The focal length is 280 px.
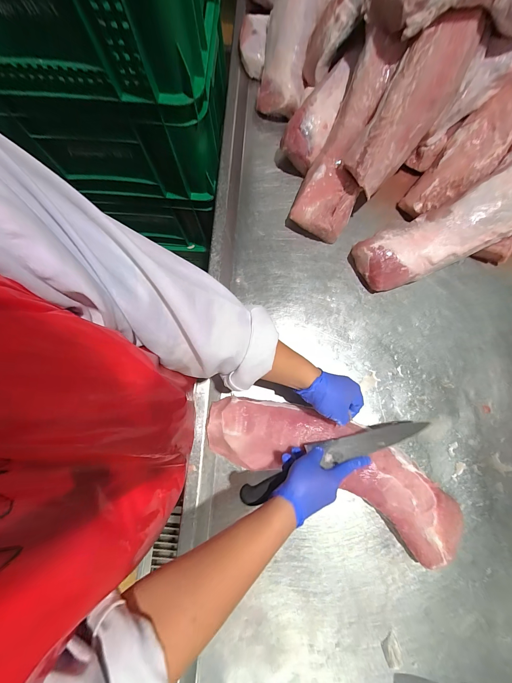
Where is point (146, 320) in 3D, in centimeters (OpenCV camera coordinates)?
(-10.8, -2.1, 27.5)

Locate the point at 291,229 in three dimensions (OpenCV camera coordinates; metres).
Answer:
(0.082, -0.261, 0.647)

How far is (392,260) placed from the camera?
0.58 m

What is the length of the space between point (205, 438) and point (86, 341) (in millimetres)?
386

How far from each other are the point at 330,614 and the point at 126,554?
443 mm

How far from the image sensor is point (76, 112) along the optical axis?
53.3 centimetres

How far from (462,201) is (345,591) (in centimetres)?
77.7

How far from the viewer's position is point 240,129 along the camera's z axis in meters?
0.72

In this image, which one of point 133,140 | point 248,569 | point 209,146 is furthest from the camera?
point 209,146

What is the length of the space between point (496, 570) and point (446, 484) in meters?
0.16

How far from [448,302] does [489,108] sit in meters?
0.40

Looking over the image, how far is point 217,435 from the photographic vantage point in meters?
0.51

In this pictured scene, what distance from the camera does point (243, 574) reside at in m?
0.32

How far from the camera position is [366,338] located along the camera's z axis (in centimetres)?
59.9

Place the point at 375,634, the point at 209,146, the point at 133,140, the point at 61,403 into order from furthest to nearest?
1. the point at 209,146
2. the point at 133,140
3. the point at 375,634
4. the point at 61,403

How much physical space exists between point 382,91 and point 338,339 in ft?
1.56

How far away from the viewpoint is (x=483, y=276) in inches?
24.63

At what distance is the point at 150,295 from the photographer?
28.4 centimetres

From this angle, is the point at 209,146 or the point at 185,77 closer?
the point at 185,77

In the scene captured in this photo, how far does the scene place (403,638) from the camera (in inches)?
19.02

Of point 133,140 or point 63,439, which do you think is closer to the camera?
point 63,439

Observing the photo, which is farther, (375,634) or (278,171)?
(278,171)

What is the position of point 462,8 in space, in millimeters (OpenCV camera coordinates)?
(336, -542, 452)
